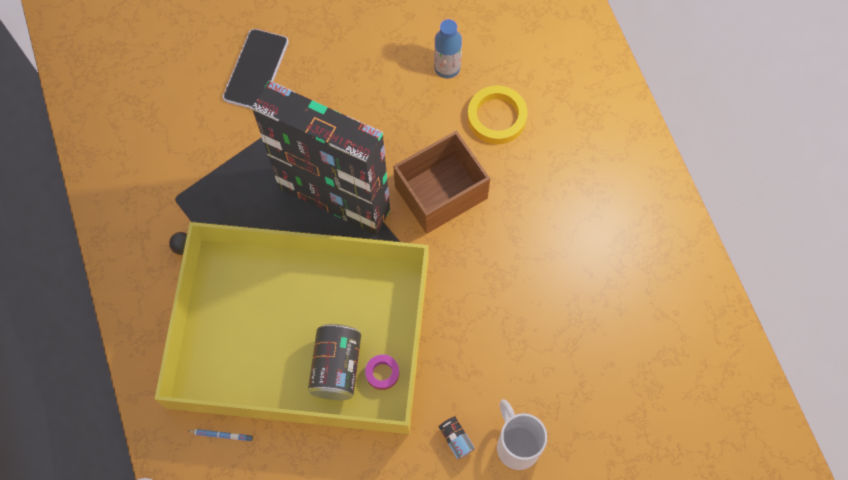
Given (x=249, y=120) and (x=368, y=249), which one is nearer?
(x=368, y=249)

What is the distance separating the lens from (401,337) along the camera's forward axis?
1.728 m

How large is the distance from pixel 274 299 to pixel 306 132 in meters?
0.354

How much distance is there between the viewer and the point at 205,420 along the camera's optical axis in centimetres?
168.4

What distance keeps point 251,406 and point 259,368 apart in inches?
4.18

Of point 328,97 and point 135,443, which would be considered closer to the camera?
point 135,443

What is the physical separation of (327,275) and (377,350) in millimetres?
158

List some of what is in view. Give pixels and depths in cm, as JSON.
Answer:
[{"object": "phone", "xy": [255, 67], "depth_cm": 190.5}, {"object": "battery", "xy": [456, 437], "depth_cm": 163.9}]

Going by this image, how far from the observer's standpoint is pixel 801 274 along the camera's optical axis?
2.493 meters

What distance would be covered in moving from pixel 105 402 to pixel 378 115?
894mm

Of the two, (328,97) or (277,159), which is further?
(328,97)

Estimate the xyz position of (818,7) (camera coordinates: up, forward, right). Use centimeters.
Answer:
(62.0, 275.6, 105.1)

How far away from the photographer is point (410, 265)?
1773mm

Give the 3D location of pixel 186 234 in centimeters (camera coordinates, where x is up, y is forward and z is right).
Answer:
(0.9, 176.5, -40.5)

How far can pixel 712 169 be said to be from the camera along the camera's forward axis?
259.2cm

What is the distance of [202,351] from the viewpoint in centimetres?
172.2

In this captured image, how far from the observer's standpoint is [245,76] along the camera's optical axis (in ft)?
6.228

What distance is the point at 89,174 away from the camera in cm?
184.0
